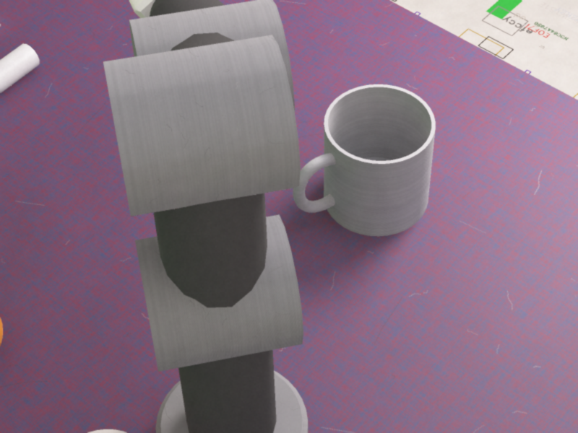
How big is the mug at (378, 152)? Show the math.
Actual span ~ 12.6 cm
Edge pixels: (347, 228), (405, 90)
Span in pixels = sqrt((405 - 347)**2 + (228 - 90)**2) = 150 px
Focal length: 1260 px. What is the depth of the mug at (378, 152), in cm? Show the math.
Depth = focal length * actual span / span in pixels = 1260 * 12.6 / 150 = 105.8 cm
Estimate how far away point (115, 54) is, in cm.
121.8
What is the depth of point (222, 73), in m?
0.645
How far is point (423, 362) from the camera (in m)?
0.983
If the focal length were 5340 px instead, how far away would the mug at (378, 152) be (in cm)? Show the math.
Depth = focal length * actual span / span in pixels = 5340 * 12.6 / 150 = 448.6 cm
